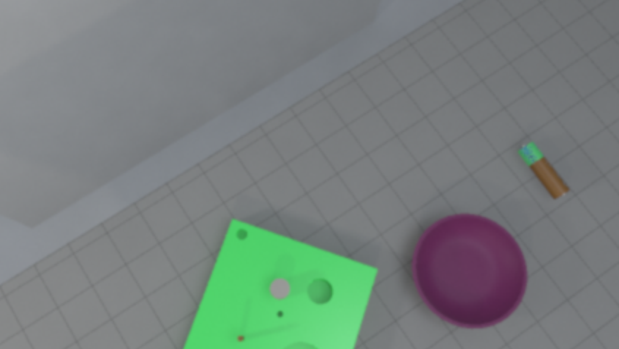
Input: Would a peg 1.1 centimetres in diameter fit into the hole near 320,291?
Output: yes
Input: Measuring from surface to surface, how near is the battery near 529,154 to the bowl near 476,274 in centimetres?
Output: 5.7 centimetres
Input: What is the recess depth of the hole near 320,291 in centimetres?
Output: 1.3 centimetres
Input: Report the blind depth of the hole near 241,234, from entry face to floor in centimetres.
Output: 0.7 centimetres
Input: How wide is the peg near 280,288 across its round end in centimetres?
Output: 1.5 centimetres
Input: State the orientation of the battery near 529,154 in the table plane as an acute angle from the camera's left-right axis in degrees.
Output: 57 deg
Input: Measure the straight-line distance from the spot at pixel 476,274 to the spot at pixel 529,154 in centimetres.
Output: 11.1 centimetres
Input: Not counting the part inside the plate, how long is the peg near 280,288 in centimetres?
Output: 1.2 centimetres
